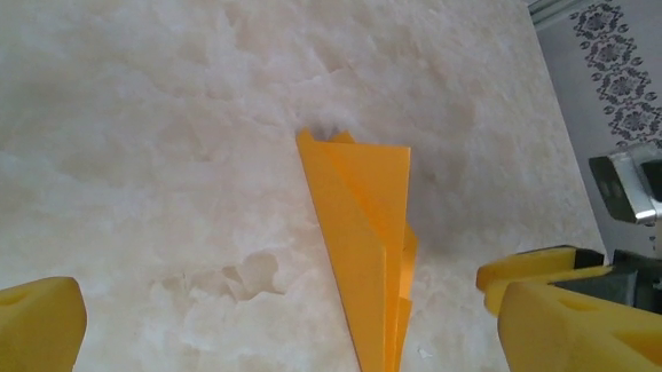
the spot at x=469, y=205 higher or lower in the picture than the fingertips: Higher.
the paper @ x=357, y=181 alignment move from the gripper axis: Right by 4 centimeters, down by 8 centimeters.
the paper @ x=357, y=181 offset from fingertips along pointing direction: 19 centimeters.
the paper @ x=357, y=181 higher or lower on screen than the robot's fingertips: Higher.
